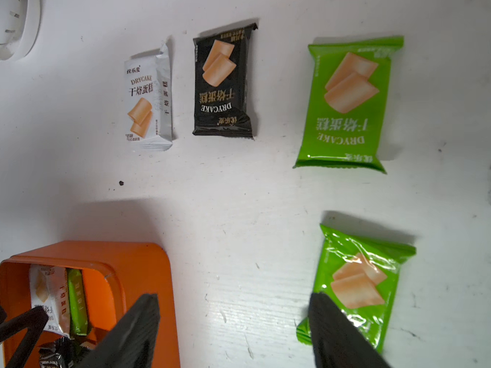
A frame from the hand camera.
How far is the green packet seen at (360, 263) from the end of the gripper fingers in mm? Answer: The green packet seen at (360, 263) lies roughly 95 millimeters from the fingertips.
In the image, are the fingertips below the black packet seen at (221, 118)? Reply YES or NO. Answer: YES.
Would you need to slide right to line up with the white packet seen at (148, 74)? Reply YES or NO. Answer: NO.
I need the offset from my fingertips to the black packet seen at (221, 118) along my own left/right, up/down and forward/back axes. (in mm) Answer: Your fingertips get to the black packet seen at (221, 118) if you move the hand 8 millimeters left, 35 millimeters up and 119 millimeters forward.
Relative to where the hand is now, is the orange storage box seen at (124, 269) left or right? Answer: The side of the gripper that the orange storage box is on is the left.
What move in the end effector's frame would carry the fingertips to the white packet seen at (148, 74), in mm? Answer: Measured from the fingertips in the end effector's frame, the white packet seen at (148, 74) lies 75 millimeters left, 58 millimeters up and 166 millimeters forward.
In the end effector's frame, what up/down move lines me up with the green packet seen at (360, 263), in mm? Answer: The up/down offset of the green packet seen at (360, 263) from the tool axis, in the end effector's frame, is 28 millimeters down.
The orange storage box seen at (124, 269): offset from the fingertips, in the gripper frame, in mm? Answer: The hand-frame displacement from the fingertips to the orange storage box seen at (124, 269) is 84 millimeters left, 66 millimeters down and 76 millimeters forward.
